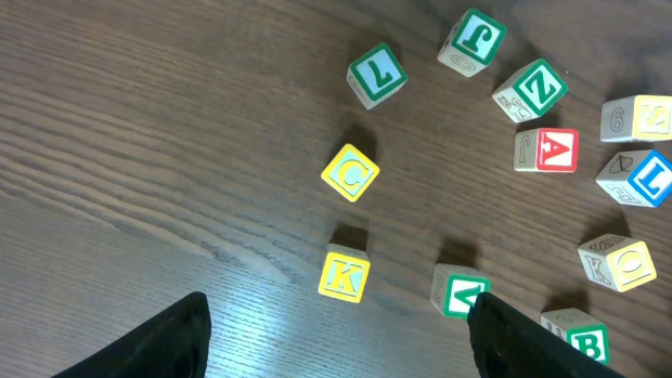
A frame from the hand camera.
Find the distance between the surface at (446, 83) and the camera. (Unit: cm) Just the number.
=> 26.9
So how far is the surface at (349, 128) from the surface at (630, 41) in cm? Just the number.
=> 23.1
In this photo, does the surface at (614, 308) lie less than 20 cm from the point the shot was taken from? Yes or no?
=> no
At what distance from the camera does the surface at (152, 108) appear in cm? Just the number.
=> 26.3
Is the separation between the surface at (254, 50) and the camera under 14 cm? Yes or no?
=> no
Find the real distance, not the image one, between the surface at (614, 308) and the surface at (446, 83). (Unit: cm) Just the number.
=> 22.5
